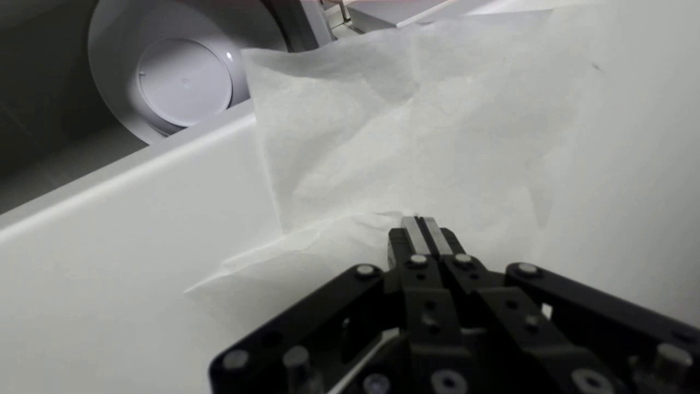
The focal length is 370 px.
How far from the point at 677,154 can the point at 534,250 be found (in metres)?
0.10

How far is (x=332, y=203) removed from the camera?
0.19 m

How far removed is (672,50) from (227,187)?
226mm

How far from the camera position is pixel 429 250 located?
0.14m

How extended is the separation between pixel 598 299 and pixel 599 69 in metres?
0.13

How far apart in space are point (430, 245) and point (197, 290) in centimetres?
13.5

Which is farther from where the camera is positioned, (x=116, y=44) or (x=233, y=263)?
(x=116, y=44)

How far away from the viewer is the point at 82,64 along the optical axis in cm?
31.5

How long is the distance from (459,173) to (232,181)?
114 millimetres

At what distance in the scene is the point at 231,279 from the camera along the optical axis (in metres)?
0.21

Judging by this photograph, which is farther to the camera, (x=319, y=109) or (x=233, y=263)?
(x=233, y=263)

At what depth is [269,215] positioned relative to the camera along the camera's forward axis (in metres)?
0.19

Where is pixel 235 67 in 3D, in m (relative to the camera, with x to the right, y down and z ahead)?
(-0.086, -0.103, 0.298)

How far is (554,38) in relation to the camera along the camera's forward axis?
17.0 cm

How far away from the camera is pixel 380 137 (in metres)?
0.18

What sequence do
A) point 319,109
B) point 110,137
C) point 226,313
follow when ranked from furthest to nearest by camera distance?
point 110,137 > point 226,313 > point 319,109

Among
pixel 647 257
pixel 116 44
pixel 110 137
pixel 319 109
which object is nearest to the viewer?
pixel 319 109

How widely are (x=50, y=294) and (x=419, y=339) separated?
20.0 centimetres

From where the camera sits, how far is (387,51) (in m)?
0.16

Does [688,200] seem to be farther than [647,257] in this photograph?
No

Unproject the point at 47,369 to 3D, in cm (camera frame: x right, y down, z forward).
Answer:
(-17.1, 10.0, 21.6)

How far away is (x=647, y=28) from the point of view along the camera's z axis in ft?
0.58

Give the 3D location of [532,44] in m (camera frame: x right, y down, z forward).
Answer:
(0.085, -0.069, 0.169)
